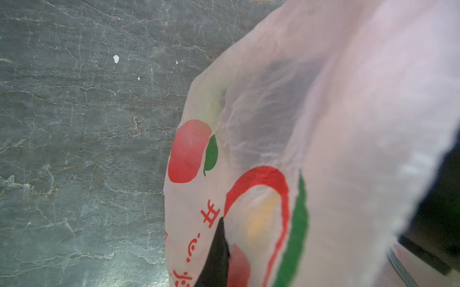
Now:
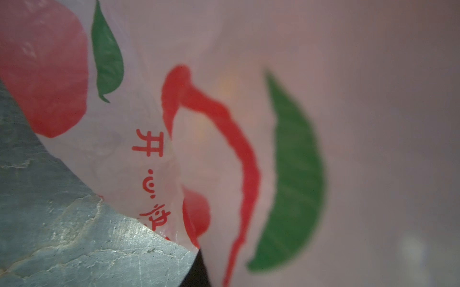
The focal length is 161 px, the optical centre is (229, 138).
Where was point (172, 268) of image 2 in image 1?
out of view
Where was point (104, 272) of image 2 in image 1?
out of view
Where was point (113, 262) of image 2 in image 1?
out of view
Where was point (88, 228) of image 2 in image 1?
out of view
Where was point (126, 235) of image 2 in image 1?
out of view
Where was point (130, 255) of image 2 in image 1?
out of view
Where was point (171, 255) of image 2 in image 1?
out of view
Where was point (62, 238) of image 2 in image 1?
out of view
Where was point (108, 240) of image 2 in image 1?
out of view
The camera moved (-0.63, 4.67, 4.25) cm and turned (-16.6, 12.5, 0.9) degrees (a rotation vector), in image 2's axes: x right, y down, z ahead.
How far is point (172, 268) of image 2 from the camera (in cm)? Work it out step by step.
In image 1: out of view, so can't triangulate
Depth: about 15.8 cm
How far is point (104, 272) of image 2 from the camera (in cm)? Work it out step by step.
In image 1: out of view, so can't triangulate
Depth: about 13.2 cm
